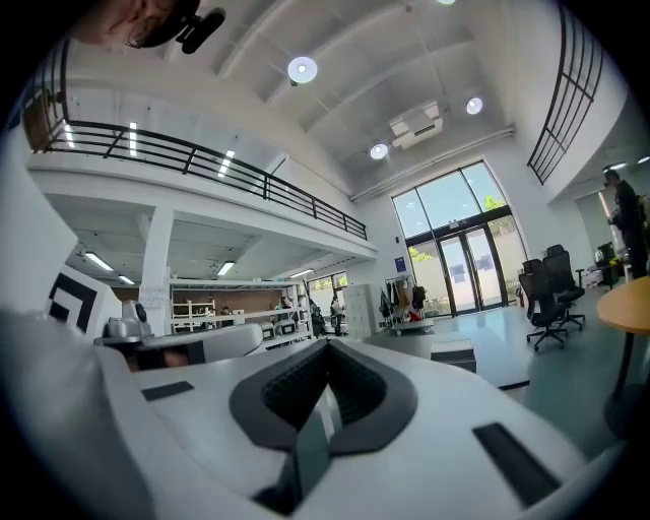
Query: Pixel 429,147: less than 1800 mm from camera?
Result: No.
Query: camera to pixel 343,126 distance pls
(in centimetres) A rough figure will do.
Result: It's 383 cm away.
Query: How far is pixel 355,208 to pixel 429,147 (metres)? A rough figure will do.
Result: Around 3.51 m.
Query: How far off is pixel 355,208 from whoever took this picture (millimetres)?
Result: 5845 mm or so.
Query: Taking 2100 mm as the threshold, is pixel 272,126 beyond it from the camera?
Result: Yes.
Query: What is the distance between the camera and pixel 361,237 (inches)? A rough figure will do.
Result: Depth: 210 in.
